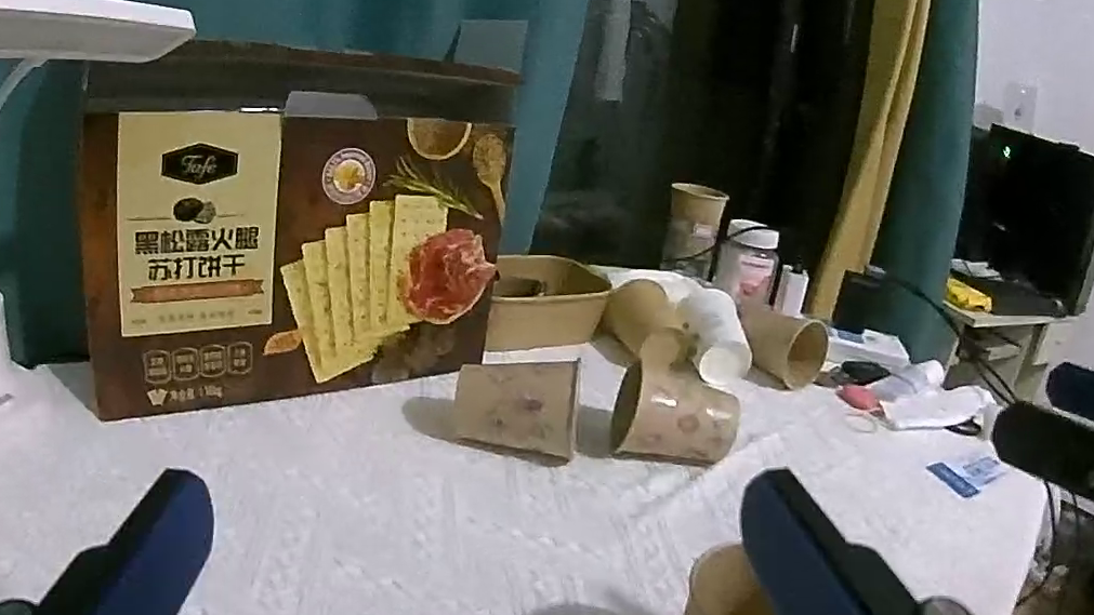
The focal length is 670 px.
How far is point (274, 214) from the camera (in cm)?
43.7
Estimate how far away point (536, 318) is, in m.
0.63
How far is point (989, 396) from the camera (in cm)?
56.6
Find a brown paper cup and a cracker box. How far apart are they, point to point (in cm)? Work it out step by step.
Brown paper cup: at (509, 405), depth ~ 44.6 cm
Cracker box: at (286, 215), depth ~ 44.3 cm
Difference in the image plane ~ 20.0 cm
Depth difference = 44.6 - 44.3 = 0.3 cm
Total distance = sqrt(difference in the image plane**2 + depth difference**2) = sqrt(20.0**2 + 0.3**2) = 20.0 cm
